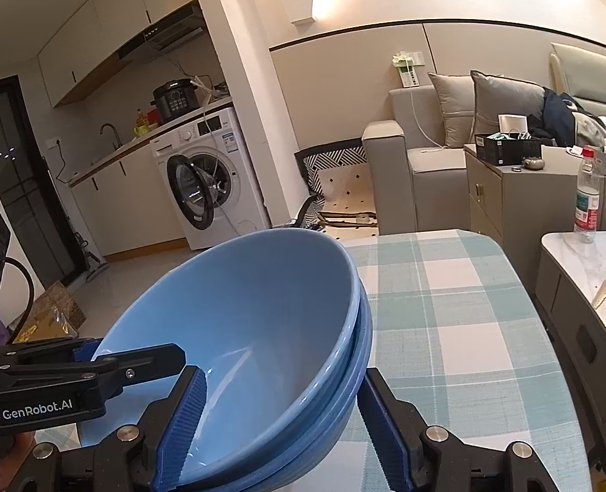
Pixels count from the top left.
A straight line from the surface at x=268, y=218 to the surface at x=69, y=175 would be 6.5 ft long.
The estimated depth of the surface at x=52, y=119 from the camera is 6.4 ft.
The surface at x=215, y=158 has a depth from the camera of 5.5 ft.
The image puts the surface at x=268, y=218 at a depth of 6.1 ft.
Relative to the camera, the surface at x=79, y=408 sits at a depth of 0.3 ft.
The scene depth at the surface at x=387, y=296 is 1.3 ft.
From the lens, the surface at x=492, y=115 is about 4.0 ft away.
